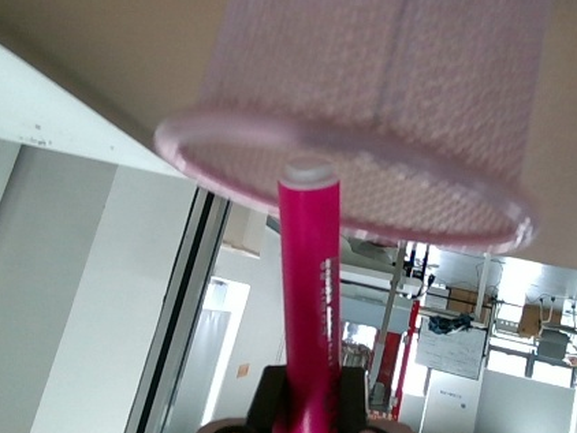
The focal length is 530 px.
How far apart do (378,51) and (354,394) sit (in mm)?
88

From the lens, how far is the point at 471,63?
112 mm

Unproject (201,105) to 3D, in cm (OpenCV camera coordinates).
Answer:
(-2.0, -2.6, 12.6)

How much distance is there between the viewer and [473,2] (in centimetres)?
11.3

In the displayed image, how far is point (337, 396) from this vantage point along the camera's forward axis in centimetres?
14.3

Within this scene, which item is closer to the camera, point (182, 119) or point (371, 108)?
point (371, 108)

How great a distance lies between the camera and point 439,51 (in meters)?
0.11

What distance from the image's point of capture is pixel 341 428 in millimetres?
128

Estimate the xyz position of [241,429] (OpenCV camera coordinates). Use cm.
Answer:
(-1.0, 4.8, 12.4)

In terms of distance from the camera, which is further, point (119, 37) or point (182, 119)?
point (119, 37)

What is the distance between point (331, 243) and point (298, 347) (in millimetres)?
30

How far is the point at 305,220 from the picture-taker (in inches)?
4.73

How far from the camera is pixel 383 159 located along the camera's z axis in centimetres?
10.8

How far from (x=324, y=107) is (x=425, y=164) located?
0.079 feet

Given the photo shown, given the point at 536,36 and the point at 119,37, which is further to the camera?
the point at 119,37

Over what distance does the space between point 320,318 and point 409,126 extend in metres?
0.05

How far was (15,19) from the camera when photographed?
34.2 cm
